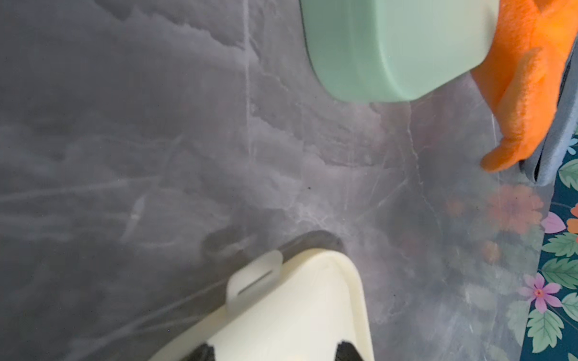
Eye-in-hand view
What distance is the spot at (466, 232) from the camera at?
26.1 cm.
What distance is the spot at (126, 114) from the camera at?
7.4 cm.
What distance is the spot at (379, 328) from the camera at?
17.6 cm.
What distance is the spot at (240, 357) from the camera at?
10.7 cm.
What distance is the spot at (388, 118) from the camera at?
15.3 cm.
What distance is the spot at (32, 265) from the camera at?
6.6 cm.
